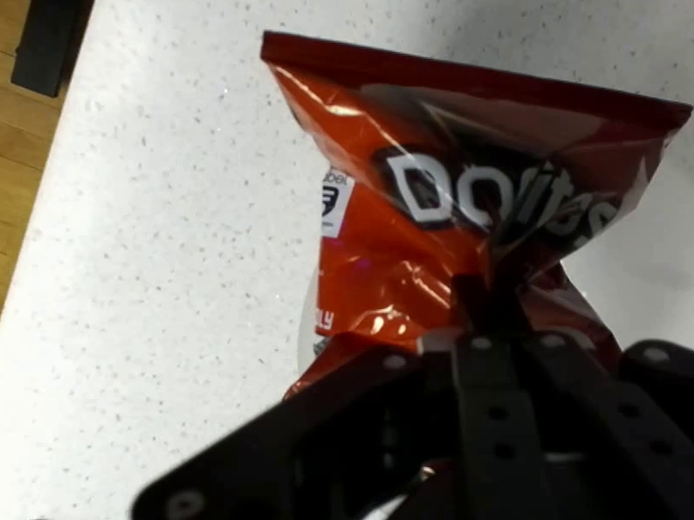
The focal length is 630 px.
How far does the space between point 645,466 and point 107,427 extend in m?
0.318

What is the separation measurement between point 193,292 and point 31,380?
0.321 feet

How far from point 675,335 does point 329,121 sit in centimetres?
29.6

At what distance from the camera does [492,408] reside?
99 millimetres

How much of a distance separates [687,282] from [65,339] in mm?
338

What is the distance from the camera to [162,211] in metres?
0.317

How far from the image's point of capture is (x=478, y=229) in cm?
14.5

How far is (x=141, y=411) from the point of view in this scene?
0.345 metres

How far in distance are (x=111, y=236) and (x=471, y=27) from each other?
20.6 cm

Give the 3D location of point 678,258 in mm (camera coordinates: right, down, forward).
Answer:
(185, -1, 345)

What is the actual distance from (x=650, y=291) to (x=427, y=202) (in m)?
0.257

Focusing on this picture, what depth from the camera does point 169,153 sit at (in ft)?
1.015

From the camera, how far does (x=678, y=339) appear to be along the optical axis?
1.171 feet

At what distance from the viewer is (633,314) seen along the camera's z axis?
1.162 feet

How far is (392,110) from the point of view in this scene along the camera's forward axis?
0.140 metres

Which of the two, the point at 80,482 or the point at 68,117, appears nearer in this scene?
the point at 68,117

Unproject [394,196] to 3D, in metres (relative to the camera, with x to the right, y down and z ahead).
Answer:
(0.011, -0.015, 0.148)

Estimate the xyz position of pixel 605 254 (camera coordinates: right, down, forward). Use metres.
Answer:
(0.143, -0.003, 0.343)

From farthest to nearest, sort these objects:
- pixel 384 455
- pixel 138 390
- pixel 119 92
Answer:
pixel 138 390 > pixel 119 92 > pixel 384 455

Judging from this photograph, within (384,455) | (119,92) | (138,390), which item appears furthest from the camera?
(138,390)

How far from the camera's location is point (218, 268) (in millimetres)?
327

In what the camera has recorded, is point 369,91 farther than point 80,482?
No
